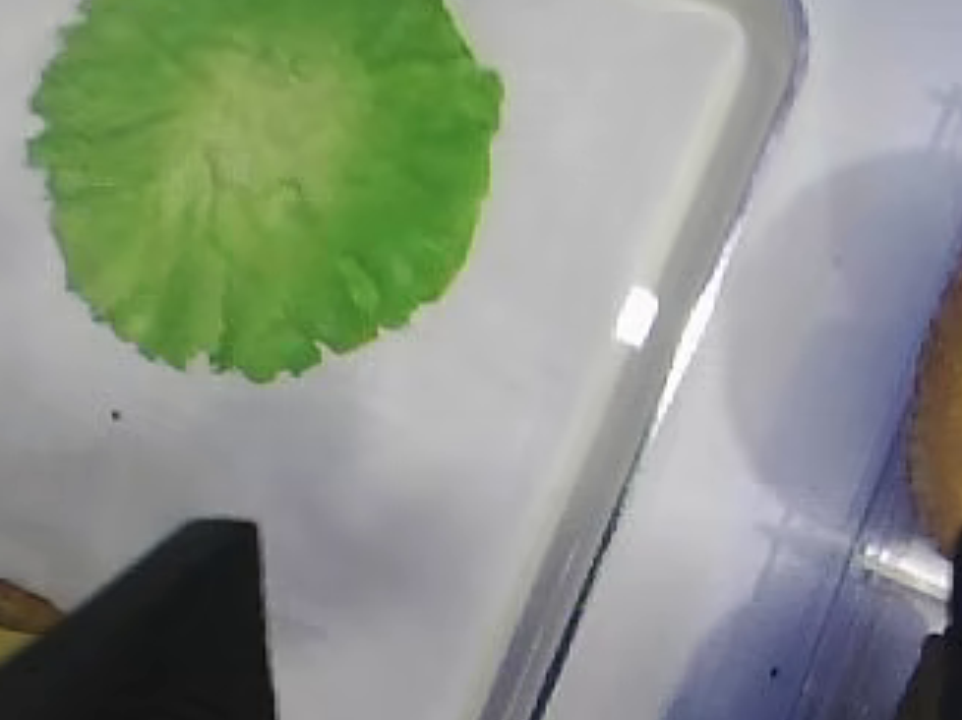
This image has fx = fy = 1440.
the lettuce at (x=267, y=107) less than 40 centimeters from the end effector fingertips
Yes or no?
Yes.
